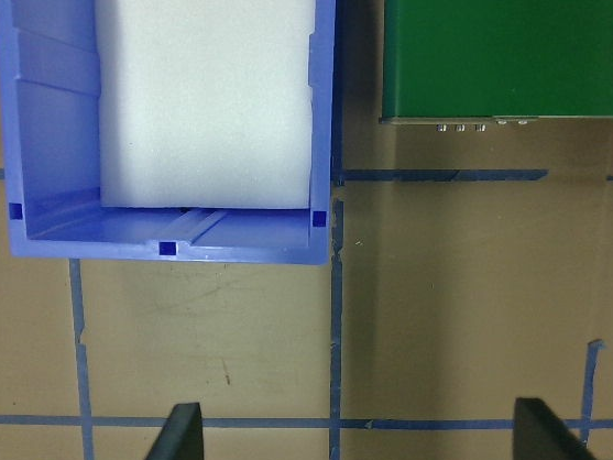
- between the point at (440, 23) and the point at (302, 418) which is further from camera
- The point at (302, 418)
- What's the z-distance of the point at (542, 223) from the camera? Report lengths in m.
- 0.451 metres
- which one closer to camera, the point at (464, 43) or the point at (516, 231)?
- The point at (464, 43)
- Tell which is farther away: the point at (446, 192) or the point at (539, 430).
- The point at (446, 192)
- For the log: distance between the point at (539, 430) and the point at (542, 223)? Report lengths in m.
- 0.366 metres
